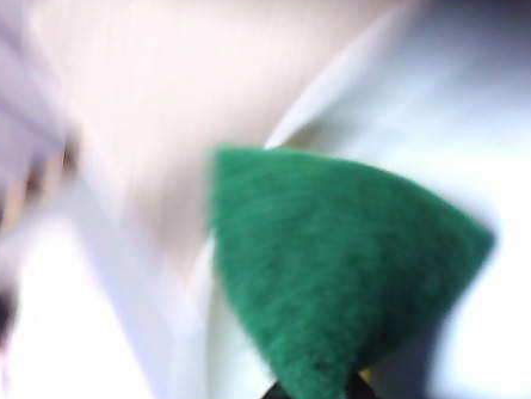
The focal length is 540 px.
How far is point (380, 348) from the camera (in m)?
0.137
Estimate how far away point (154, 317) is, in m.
0.357
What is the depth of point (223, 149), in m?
0.157
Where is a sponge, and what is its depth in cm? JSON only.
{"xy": [340, 257], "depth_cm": 13.0}
